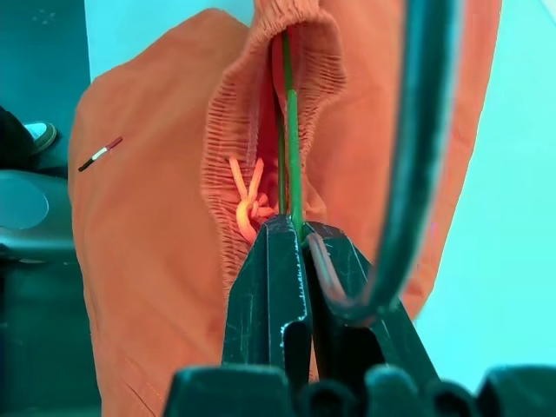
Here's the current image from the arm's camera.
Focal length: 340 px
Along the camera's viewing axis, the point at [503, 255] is 25.8 centimeters out.
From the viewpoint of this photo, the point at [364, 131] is 19.7 centimeters away.
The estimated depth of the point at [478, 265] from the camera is 25.3 centimeters.
